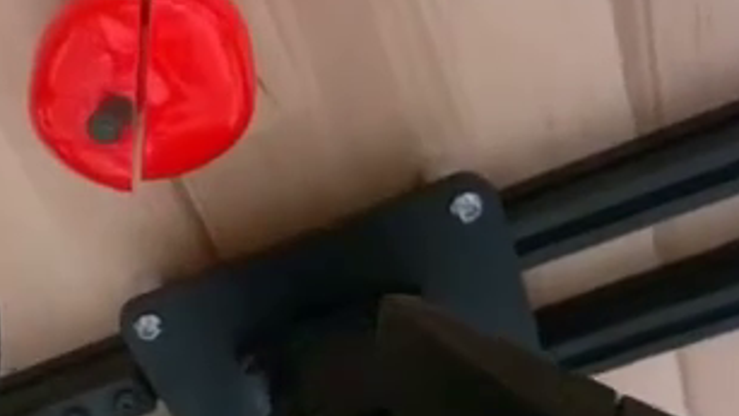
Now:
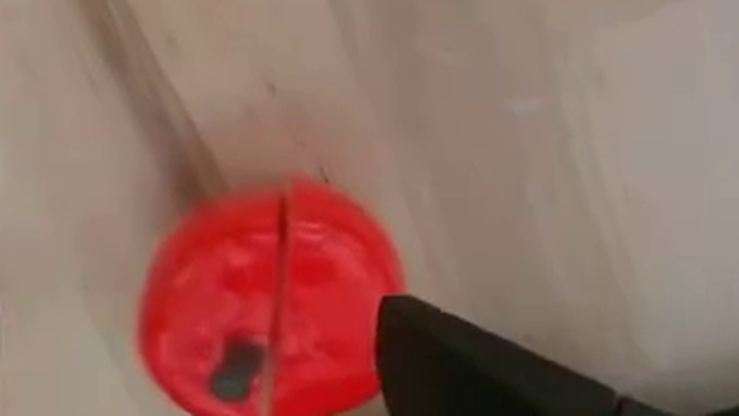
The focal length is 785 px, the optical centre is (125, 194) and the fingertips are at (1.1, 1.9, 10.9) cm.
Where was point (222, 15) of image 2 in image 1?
out of view
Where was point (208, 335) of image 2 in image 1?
[85, 93]
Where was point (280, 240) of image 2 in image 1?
[144, 9]
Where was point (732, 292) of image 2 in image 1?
[537, 71]
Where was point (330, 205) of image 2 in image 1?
out of view
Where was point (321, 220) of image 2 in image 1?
out of view
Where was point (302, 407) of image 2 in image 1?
[170, 160]
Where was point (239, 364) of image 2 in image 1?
[110, 107]
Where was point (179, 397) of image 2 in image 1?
[64, 156]
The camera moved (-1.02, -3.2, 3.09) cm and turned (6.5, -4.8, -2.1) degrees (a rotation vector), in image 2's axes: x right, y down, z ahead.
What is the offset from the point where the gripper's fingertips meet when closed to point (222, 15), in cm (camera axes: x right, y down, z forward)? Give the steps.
In image 1: out of view, so can't triangulate
Depth by eye: about 19.3 cm
Right of the camera = (x - centre x) * depth / focal length = (222 - 125) * 19.3 / 785 = 2.4 cm
Down from the camera = (y - centre y) * depth / focal length = (15 - 194) * 19.3 / 785 = -4.4 cm
From the fingertips = (right, down, depth) - fingertips = (2.4, -4.4, 19.3) - (1.1, 1.9, 10.9) = (1.3, -6.3, 8.4) cm
Would the fingertips close on that exact spot? no
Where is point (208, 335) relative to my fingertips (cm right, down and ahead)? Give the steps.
In image 1: (85, 93)
Lens distortion: small
Without the rotation = (85, 93) rotated by (-6.5, 4.8, 2.1) degrees = (153, 182)
Parallax in y = 182 - 335 = -153 px
Pixels from centre = 182 - 194 = -12 px
Depth = (focal length * move down - pixels from centre * move ahead) / parallax = (785 * (-3.2) - (-12) * 3.09) / (-153) = (-2512 - (-37.08)) / (-153) = -2474.92 / (-153) = 16.2 cm
Right of the camera = (x - centre x) * depth / focal length = (208 - 125) * 16.2 / 785 = 1.7 cm
Down from the camera = (y - centre y) * depth / focal length = (335 - 194) * 16.2 / 785 = 2.9 cm
From the fingertips = (right, down, depth) - fingertips = (1.7, 2.9, 16.2) - (1.1, 1.9, 10.9) = (0.6, 1.0, 5.3) cm
Would the fingertips close on that exact spot? no
